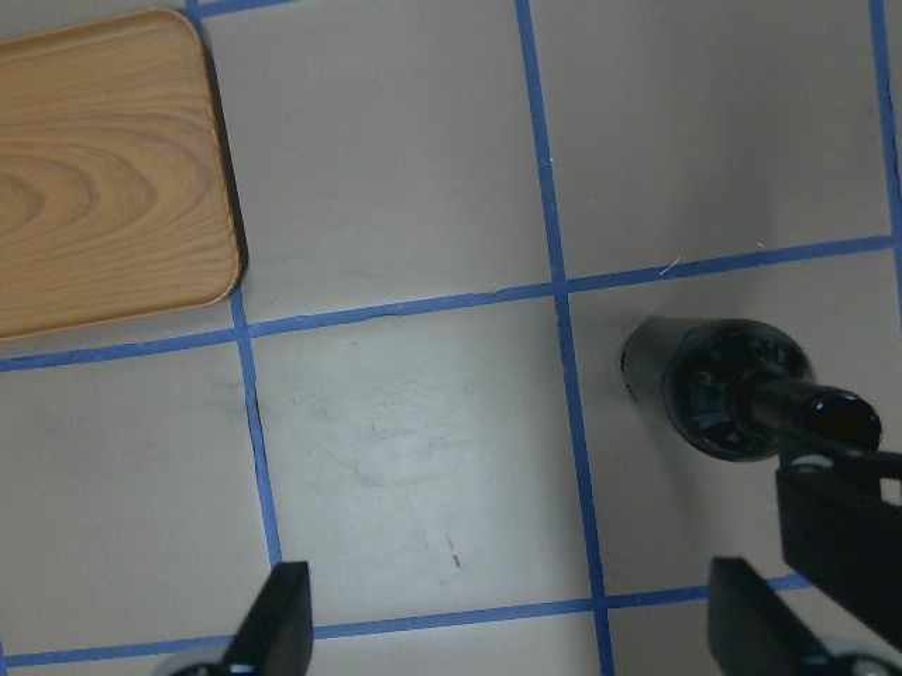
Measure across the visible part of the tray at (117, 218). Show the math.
True span ≈ 21.9 cm
Edges: (73, 26), (124, 318)
Span in the image = √((124 - 73)² + (318 - 26)²) = 296 px
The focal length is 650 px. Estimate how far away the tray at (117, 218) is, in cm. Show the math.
Distance = focal length · true span / span in the image = 650 · 21.9 / 296 = 48.1 cm
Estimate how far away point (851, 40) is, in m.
0.453
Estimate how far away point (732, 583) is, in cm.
13.4
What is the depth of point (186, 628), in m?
0.511
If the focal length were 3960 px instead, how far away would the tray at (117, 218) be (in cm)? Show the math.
Distance = focal length · true span / span in the image = 3960 · 21.9 / 296 = 293.0 cm
